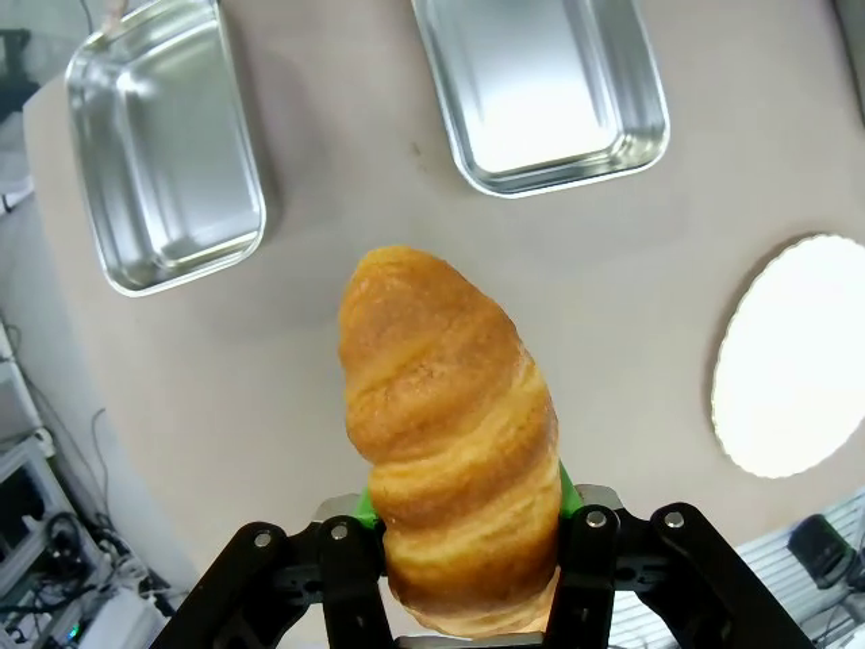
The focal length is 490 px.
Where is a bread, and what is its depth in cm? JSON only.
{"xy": [452, 418], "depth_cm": 10.0}
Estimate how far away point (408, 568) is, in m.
0.102
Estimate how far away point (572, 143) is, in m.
0.299
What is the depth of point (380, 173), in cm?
30.9
